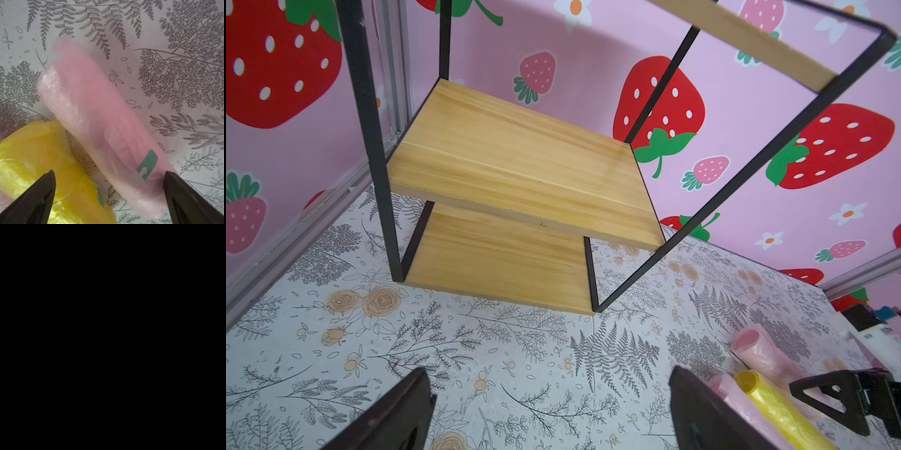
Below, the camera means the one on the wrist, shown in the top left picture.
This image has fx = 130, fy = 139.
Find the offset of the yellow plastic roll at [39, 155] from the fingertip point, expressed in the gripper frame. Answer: Roughly 0.063 meters left, 0.002 meters up and 0.022 meters forward.
